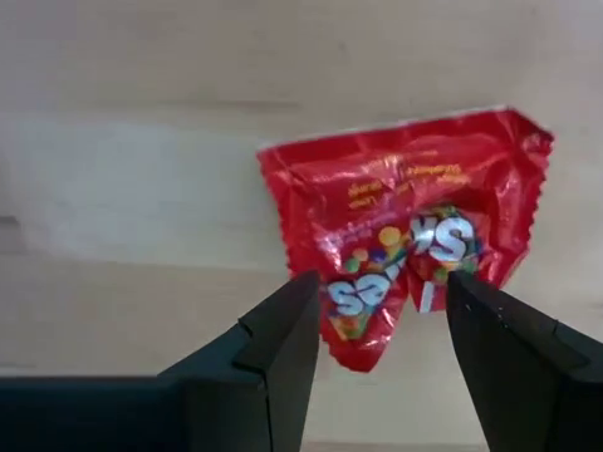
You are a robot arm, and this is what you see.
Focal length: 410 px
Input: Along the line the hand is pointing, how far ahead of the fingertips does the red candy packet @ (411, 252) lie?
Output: 0.5 in
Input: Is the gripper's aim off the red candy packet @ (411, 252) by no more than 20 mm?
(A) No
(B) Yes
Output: B
